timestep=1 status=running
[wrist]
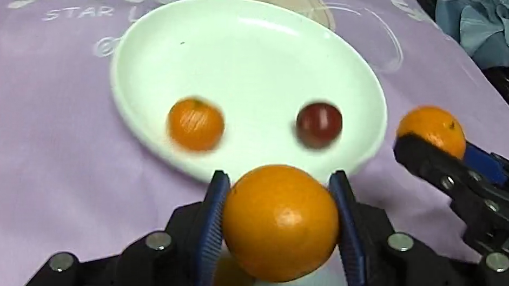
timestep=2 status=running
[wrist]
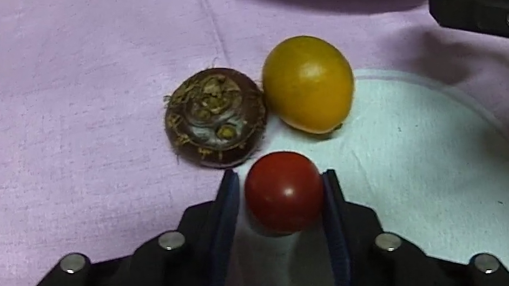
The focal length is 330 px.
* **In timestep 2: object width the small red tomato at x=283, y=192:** 2.6 centimeters
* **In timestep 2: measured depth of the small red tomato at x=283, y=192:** 10.2 centimeters
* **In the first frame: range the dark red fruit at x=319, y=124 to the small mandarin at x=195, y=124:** 9.4 centimeters
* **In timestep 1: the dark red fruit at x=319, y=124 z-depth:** 25.4 centimeters
